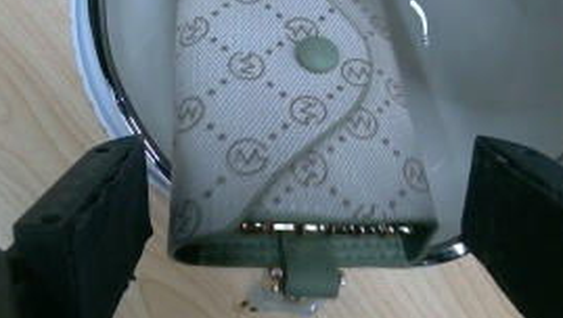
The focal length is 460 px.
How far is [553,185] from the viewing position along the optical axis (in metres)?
0.075

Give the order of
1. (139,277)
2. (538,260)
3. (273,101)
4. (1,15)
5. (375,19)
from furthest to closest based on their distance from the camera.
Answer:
(139,277) > (1,15) > (375,19) > (273,101) > (538,260)

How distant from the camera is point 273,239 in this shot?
10.7 cm

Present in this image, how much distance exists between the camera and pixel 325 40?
0.112 meters

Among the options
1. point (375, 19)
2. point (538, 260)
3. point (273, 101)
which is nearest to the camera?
point (538, 260)

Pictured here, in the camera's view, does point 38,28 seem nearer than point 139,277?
Yes

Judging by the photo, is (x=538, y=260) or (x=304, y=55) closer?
(x=538, y=260)

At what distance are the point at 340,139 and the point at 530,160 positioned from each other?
3.9cm

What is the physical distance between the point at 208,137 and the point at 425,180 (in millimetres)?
52

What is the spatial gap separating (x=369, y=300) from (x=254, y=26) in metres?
0.152

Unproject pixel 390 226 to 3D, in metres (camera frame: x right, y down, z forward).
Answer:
(0.026, 0.016, 0.109)

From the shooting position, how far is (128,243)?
0.283ft

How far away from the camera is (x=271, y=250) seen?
10.8 cm

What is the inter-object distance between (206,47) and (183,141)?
0.97 inches

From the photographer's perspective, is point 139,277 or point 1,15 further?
point 139,277

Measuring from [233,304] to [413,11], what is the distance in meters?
0.138

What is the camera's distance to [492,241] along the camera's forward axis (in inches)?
3.51

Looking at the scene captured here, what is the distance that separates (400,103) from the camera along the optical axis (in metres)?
0.117

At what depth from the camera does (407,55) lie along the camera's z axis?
0.491 ft

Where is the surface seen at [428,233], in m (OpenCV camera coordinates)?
(0.031, 0.016, 0.098)

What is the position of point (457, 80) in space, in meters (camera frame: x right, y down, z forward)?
(0.056, -0.025, 0.145)

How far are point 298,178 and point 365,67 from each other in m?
0.033

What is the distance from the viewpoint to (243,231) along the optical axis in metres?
0.106
